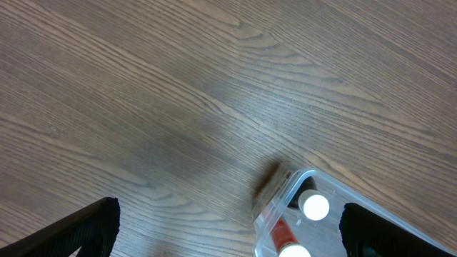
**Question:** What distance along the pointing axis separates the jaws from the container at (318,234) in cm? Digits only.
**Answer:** 19.7

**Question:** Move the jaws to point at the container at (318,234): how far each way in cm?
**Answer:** 14.7 to the right and 25.4 down

